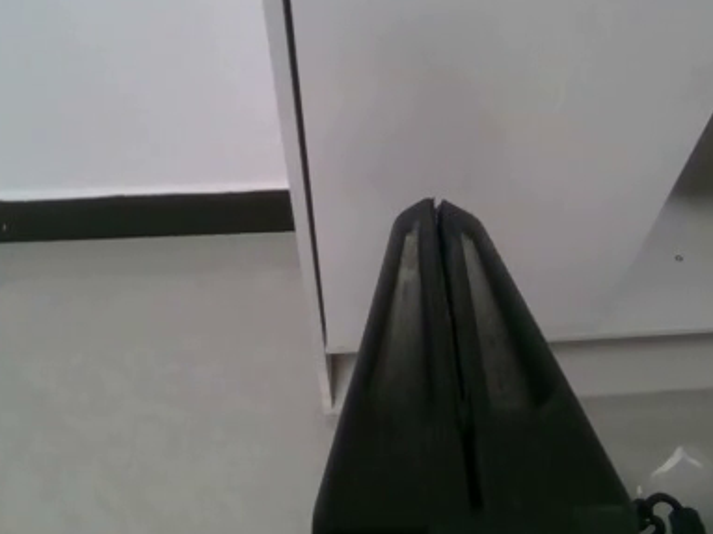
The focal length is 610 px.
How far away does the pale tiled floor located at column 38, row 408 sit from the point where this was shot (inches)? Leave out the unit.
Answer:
24.6
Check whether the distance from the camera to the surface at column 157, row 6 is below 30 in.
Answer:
Yes
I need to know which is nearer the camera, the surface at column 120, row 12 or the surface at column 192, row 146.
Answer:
surface at column 120, row 12
